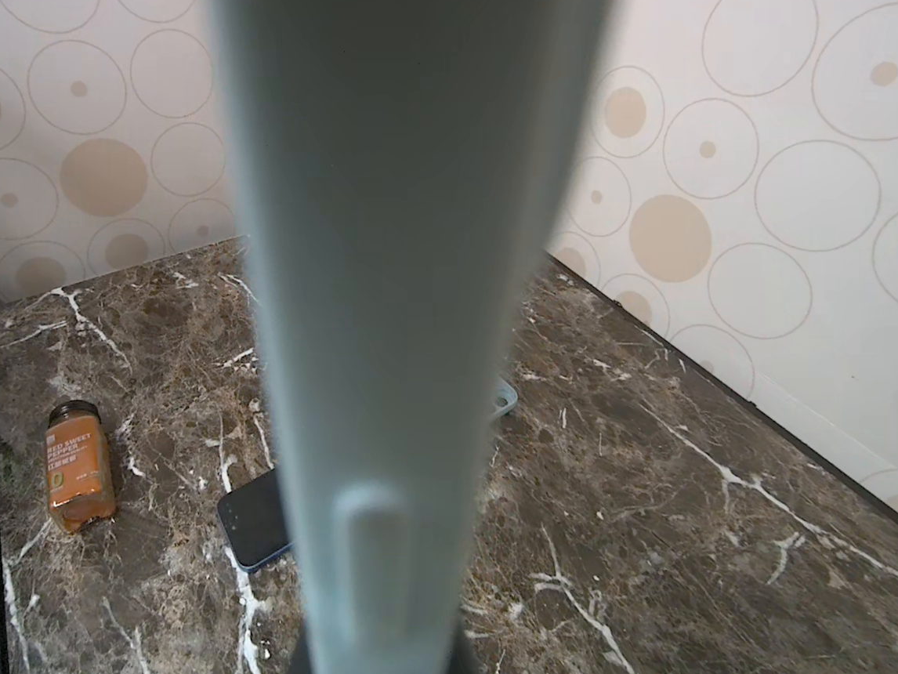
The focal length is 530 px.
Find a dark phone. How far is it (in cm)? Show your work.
Location: (249, 509)
Edge pixels: (243, 485), (273, 559)
Apparent size = sqrt((273 - 243)^2 + (559 - 485)^2) = 80 px
Real size ≈ 6.7 cm
Distance from the camera = focal length * real size / apparent size = 530 * 6.7 / 80 = 44.4 cm
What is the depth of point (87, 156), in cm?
67.7
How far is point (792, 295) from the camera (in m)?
0.560
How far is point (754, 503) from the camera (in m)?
0.501
